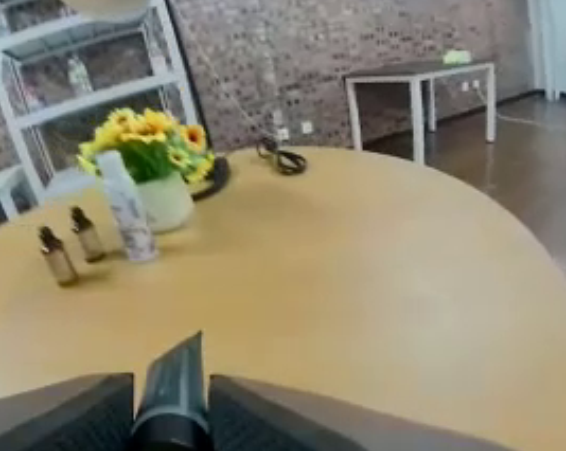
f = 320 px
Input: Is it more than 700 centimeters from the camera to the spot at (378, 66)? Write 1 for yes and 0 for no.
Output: 0
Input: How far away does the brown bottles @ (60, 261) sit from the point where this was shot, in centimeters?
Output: Depth: 32.2 centimeters.
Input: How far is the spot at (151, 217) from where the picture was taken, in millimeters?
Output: Looks like 427 millimeters.
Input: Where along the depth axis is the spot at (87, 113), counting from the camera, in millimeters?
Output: Roughly 1882 millimeters from the viewpoint.
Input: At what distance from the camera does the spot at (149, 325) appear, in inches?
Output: 10.8 inches or so.
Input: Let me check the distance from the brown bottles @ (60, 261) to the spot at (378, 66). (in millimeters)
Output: About 3312 millimeters, straight-line.
